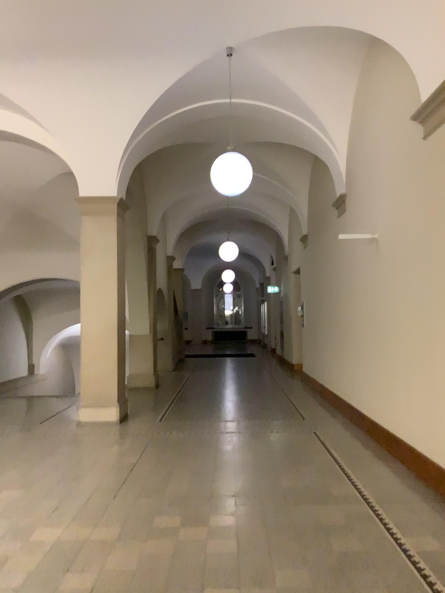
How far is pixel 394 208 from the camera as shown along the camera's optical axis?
4984 millimetres

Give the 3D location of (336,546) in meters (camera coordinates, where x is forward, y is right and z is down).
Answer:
(3.15, 0.73, 1.65)

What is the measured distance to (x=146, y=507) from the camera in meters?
3.79

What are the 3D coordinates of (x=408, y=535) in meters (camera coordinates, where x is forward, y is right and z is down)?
(3.31, 1.25, 1.65)

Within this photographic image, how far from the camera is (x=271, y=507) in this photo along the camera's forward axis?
3.78m

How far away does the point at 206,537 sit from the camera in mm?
3297

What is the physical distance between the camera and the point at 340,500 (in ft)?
12.8

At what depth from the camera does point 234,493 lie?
406 centimetres

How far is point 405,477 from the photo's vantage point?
4.47 m

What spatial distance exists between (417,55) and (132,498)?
171 inches

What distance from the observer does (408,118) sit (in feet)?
15.2

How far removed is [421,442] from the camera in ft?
15.8

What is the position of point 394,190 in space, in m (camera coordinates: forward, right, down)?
(4.98, 1.75, -1.01)

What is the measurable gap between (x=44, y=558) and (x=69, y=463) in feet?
6.06
